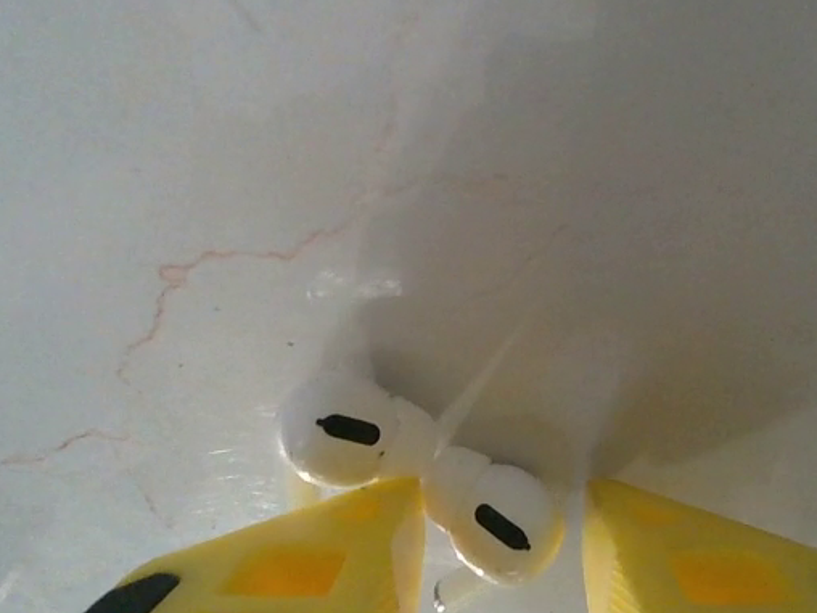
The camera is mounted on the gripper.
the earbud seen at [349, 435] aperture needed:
0.6 inches
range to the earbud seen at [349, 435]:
3.3 inches
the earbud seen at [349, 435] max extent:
0.9 inches
